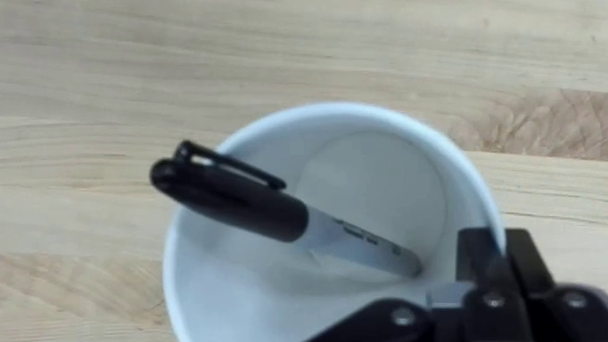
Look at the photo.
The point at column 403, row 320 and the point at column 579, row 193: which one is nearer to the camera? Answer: The point at column 403, row 320.
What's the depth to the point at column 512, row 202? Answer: Roughly 0.401 m.
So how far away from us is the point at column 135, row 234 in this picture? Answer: Roughly 0.418 m.
